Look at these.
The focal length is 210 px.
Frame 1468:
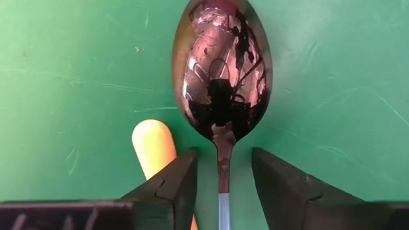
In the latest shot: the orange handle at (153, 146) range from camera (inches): 4.0
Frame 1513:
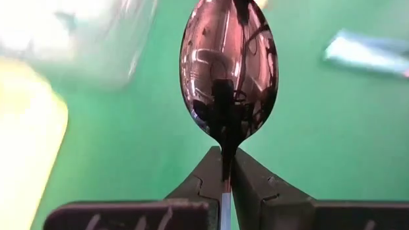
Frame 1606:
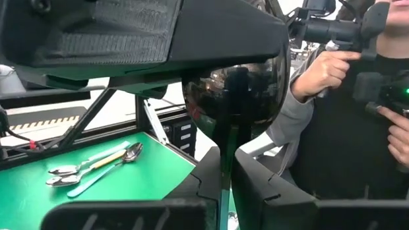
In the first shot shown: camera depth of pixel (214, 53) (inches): 3.4
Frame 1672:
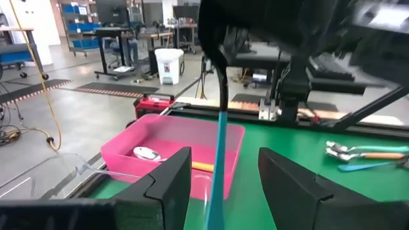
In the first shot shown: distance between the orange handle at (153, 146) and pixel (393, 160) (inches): 4.6
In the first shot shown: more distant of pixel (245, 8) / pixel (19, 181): pixel (19, 181)
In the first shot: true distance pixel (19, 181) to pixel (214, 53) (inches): 5.1
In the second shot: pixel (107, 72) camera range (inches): 8.9
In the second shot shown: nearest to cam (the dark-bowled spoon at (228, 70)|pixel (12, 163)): dark-bowled spoon at (228, 70)
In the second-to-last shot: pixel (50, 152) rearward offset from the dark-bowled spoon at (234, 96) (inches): 16.5
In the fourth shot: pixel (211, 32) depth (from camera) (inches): 4.7
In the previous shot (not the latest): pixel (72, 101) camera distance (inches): 33.3
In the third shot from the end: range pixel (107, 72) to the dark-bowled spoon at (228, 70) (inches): 7.1
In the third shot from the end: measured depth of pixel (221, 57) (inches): 3.4
